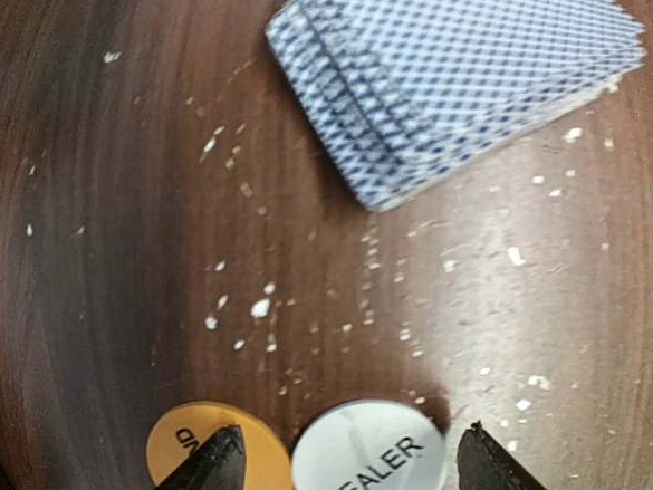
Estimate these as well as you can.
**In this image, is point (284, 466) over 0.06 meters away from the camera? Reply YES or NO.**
YES.

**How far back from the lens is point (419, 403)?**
Around 0.101 meters.

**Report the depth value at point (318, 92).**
Around 0.094 meters.

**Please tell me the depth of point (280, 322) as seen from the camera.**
Around 0.103 meters.

